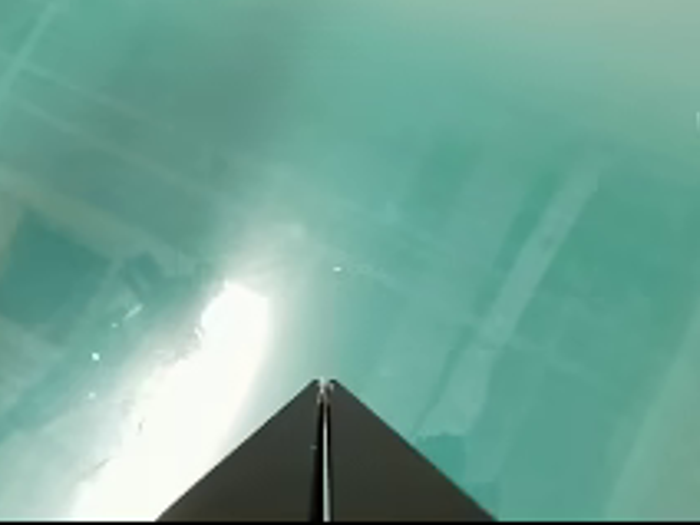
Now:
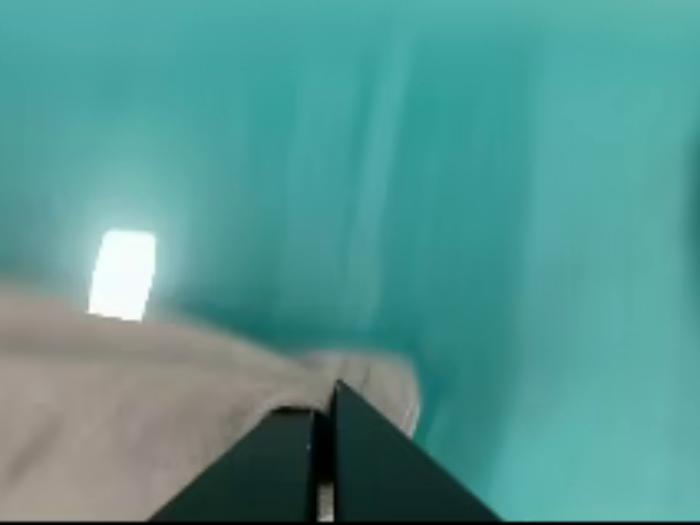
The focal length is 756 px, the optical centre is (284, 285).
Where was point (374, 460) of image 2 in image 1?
on the gripper
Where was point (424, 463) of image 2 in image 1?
on the gripper
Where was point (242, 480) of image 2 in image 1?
on the gripper
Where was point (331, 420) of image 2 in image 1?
on the gripper
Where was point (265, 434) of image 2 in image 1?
on the gripper
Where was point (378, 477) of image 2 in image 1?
on the gripper
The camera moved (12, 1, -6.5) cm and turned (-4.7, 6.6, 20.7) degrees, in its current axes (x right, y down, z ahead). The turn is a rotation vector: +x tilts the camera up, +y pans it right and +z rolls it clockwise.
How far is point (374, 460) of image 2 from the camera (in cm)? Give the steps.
Same point in image 1: it moves with the camera, so can't triangulate
Depth ≈ 12.6 cm
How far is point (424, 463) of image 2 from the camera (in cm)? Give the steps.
Same point in image 1: it moves with the camera, so can't triangulate
Depth ≈ 12.5 cm
